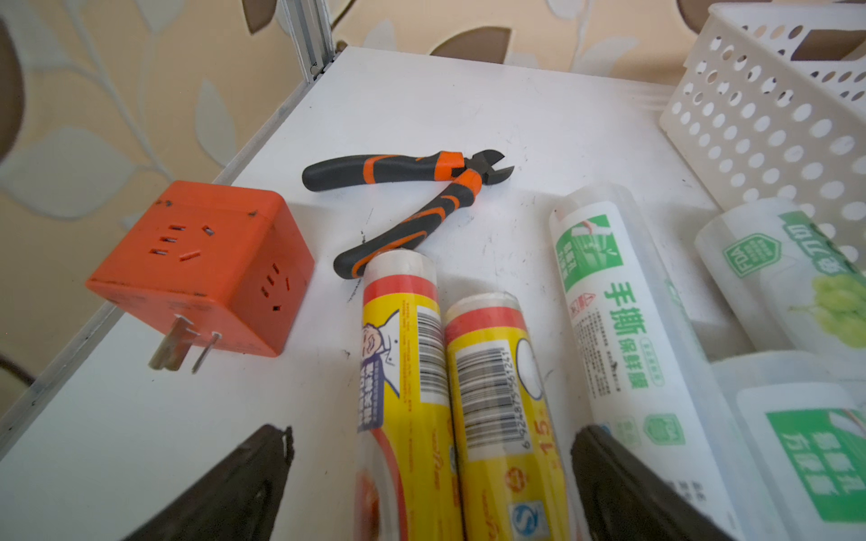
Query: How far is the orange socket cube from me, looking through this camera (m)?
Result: 0.122
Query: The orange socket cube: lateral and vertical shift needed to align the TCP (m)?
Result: 0.093 to the left; 0.032 up
